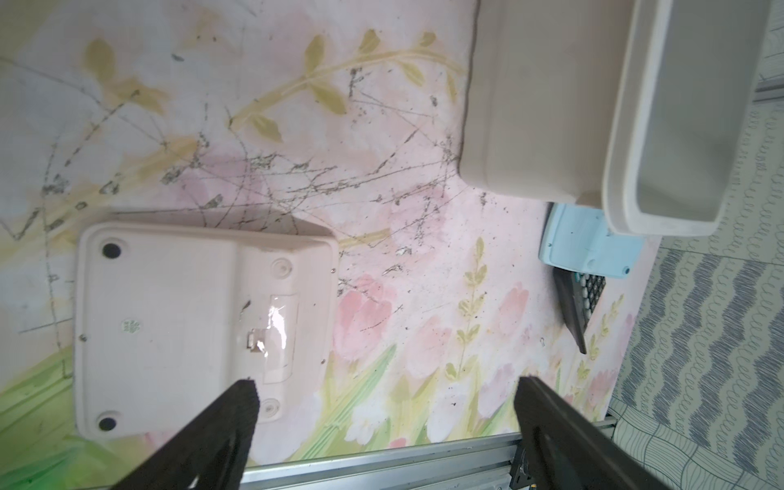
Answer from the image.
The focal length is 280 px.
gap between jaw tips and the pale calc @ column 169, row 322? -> ~13.8 cm
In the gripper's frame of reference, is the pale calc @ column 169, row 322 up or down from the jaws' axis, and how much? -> down: 2.2 cm
